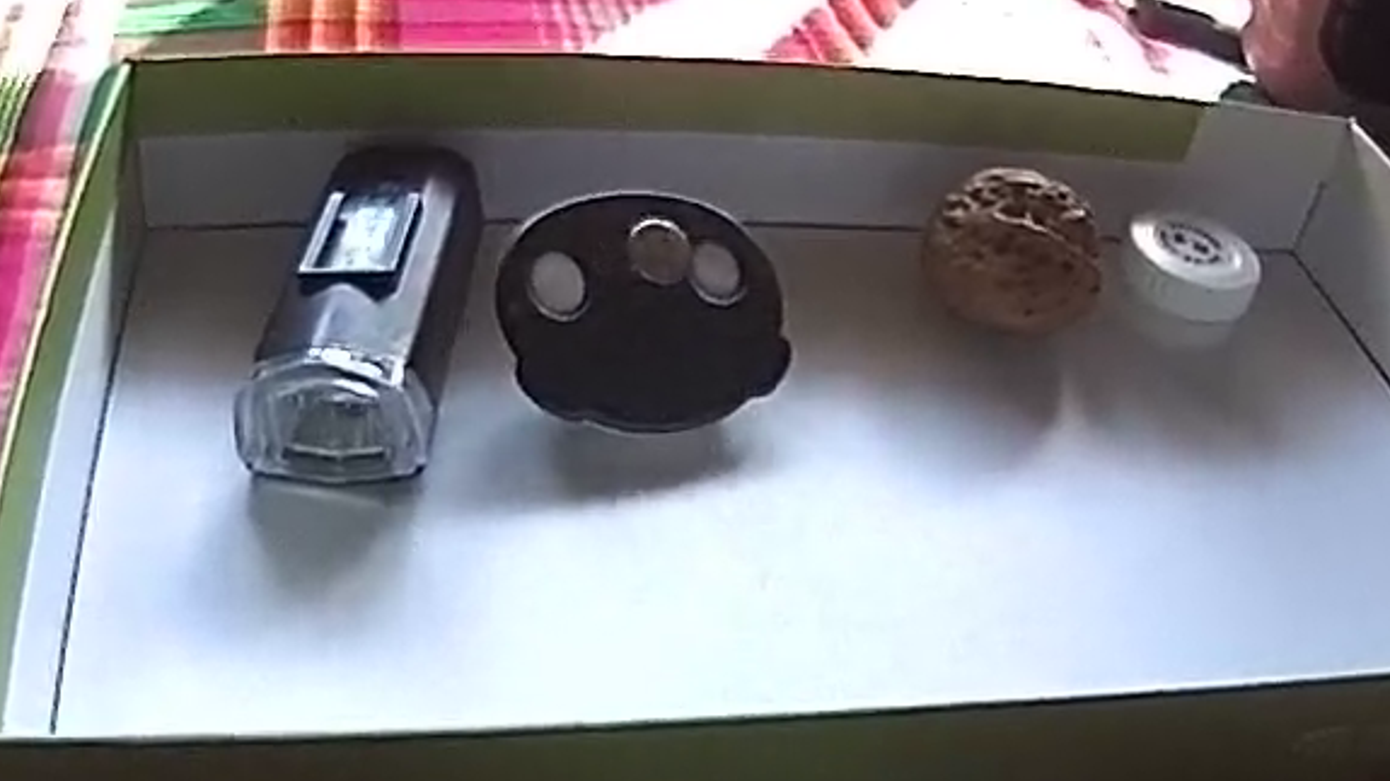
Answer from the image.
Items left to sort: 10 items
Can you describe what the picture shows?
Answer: It shows an open box with green edges and a white inside, holding a few small items spaced out along its back, with a bright checked cloth underneath.
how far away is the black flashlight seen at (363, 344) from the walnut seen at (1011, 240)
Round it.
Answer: approx. 11 centimetres
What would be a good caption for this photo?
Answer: Four small objects lined up in a shallow box on a plaid cloth.
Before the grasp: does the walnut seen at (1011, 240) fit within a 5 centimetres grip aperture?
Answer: yes
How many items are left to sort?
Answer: There are 10 items left to sort.
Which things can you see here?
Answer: I can see a dark light with a clear front, a dark rounded object with three pale round spots, a brown cork-like ball and a white cap, all in a box on a checked cloth.
